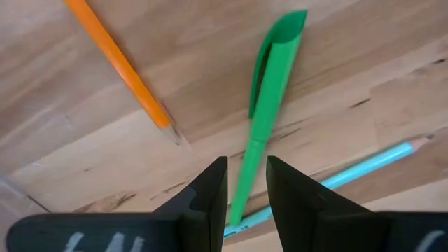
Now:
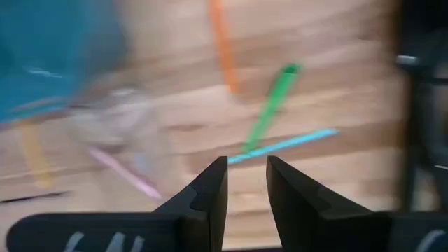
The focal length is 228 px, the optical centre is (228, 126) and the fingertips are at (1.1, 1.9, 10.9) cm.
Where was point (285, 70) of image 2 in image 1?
[269, 36]
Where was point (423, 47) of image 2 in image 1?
out of view
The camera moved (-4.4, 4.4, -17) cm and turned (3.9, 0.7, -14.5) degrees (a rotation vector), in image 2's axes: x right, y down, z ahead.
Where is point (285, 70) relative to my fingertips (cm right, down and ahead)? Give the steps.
Same point in image 1: (269, 36)
Lens distortion: small
With the camera's turn undone = (269, 36) rotated by (-3.9, -0.7, 14.5) degrees = (284, 66)
Disparity in y = 66 - 70 = -4 px, too small to triangulate
Depth by eye ~ 28.3 cm
Right of the camera = (x - centre x) * depth / focal length = (285 - 228) * 28.3 / 228 = 7.1 cm
Down from the camera = (y - centre y) * depth / focal length = (70 - 126) * 28.3 / 228 = -7.0 cm
From the fingertips = (right, down, depth) - fingertips = (7.1, -7.0, 28.3) - (1.1, 1.9, 10.9) = (6.0, -8.9, 17.4) cm
Between the fingers? no
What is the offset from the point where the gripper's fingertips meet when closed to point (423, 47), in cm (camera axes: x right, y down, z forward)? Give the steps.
Same point in image 1: out of view, so can't triangulate
Depth by eye ~ 23.9 cm
Right of the camera ~ 20.7 cm
Down from the camera ~ -8.5 cm
From the fingertips = (right, down, depth) - fingertips = (20.7, -8.5, 23.9) - (1.1, 1.9, 10.9) = (19.6, -10.4, 13.0) cm
Between the fingers? no
